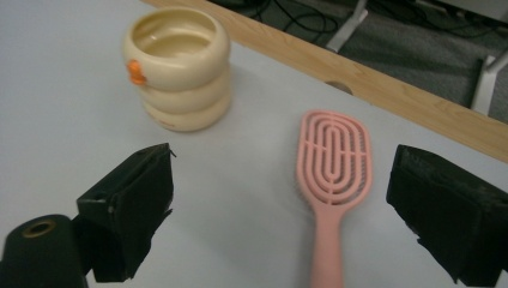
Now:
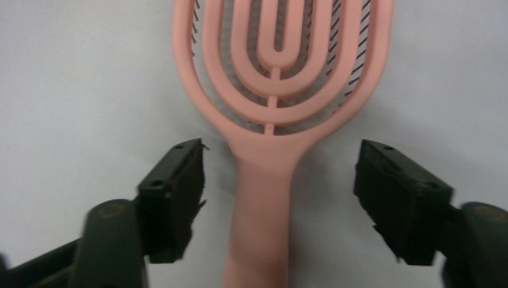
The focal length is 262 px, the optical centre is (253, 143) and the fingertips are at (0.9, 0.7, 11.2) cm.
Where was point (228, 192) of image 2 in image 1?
[306, 239]
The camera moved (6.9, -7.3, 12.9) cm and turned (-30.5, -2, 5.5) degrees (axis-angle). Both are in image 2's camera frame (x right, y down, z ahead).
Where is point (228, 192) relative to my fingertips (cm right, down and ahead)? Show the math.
Match in image 1: (306, 239)
Lens distortion: small
Corrected for the turn = (306, 239) rotated by (30.5, 2, -5.5) degrees = (315, 90)
Parallax in y = 90 - 192 = -102 px
Pixels from centre = 90 - 143 = -53 px
Depth = (focal length * move down - pixels from centre * move ahead) / parallax = (262 * (-7.3) - (-53) * 12.9) / (-102) = (-1912.6 - (-683.7)) / (-102) = -1228.9 / (-102) = 12.0 cm
Right of the camera = (x - centre x) * depth / focal length = (228 - 253) * 12.0 / 262 = -1.1 cm
Down from the camera = (y - centre y) * depth / focal length = (192 - 143) * 12.0 / 262 = 2.2 cm
From the fingertips = (right, down, depth) - fingertips = (-1.1, 2.2, 12.0) - (0.9, 0.7, 11.2) = (-2.0, 1.5, 0.8) cm
Would the fingertips close on that exact spot? no
